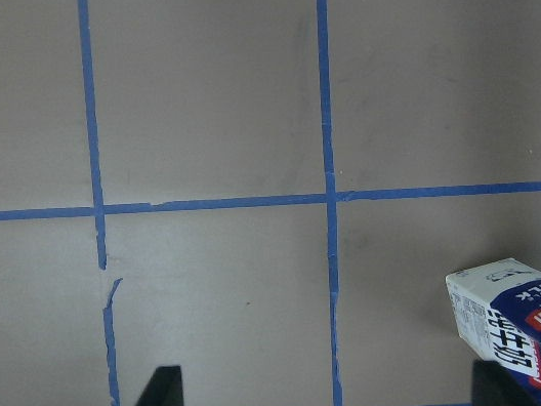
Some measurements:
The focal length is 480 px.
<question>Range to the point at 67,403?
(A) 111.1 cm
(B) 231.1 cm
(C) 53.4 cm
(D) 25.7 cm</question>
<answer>C</answer>
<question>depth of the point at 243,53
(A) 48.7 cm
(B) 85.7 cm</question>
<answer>A</answer>
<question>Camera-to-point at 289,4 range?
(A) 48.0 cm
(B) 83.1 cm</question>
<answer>A</answer>
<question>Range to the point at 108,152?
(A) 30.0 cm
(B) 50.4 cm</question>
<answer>B</answer>
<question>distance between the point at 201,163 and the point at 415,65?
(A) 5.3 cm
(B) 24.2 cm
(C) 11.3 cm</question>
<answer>B</answer>
